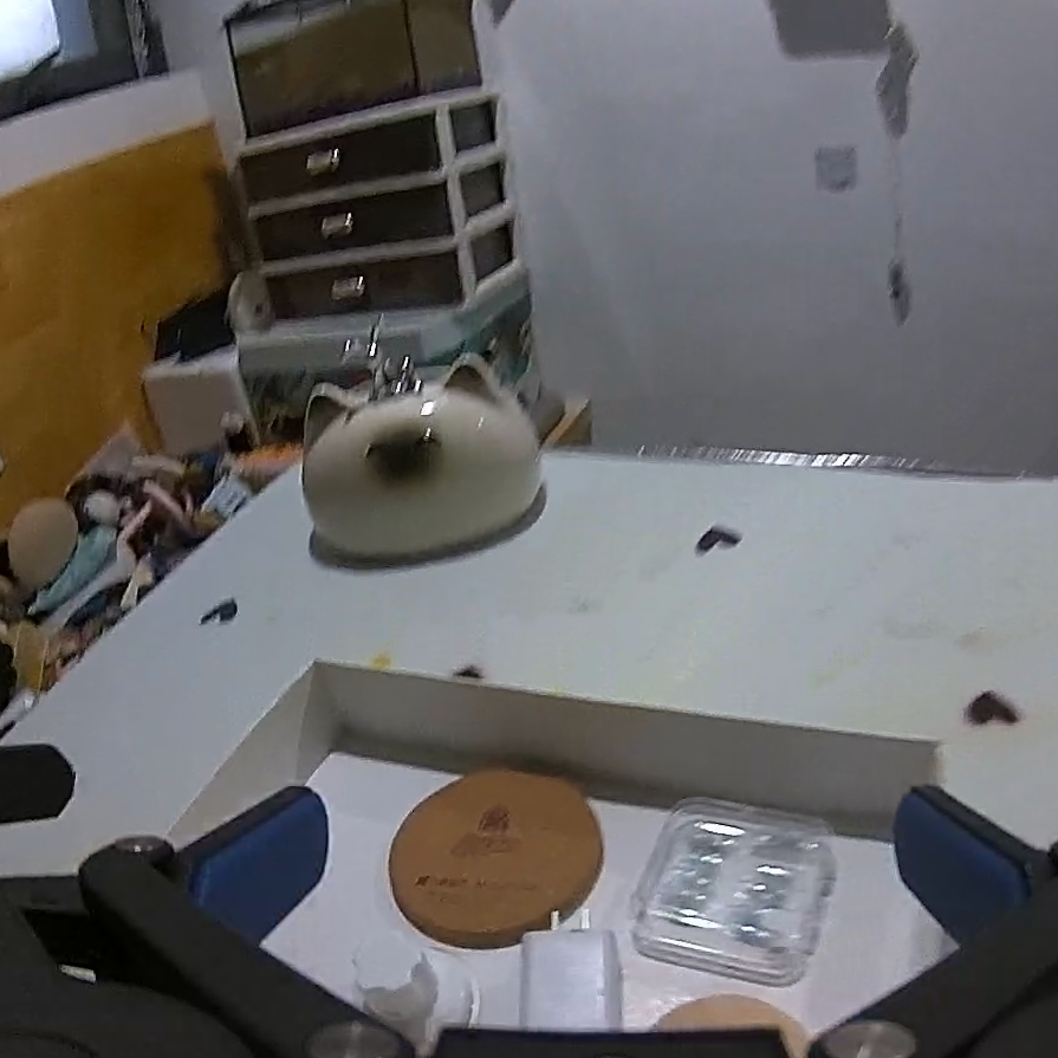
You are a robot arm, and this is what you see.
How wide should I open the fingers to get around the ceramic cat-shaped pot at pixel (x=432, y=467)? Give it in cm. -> about 11 cm
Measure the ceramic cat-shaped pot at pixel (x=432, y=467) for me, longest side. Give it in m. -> about 0.17 m
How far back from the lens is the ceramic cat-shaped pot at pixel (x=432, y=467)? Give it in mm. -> about 576 mm
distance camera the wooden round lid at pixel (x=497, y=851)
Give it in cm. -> about 38 cm
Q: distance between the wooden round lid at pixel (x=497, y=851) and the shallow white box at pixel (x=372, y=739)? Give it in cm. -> about 12 cm
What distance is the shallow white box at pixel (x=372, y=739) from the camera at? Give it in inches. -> about 18 in
